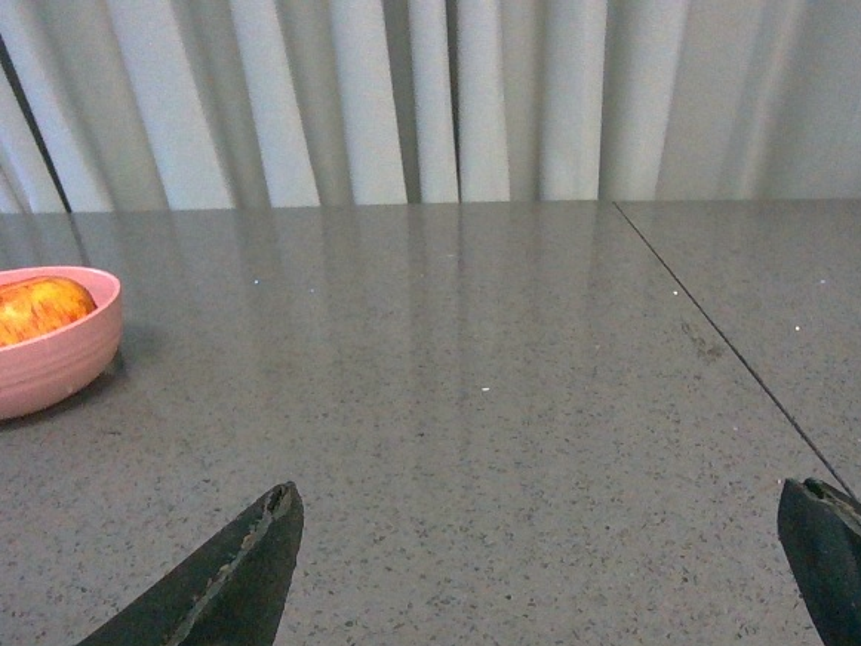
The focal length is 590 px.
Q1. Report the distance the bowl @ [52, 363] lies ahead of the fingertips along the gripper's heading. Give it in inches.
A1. 7.8 inches

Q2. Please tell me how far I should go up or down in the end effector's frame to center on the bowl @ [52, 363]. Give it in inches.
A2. 3.5 inches down

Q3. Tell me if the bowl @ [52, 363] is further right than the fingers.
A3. no

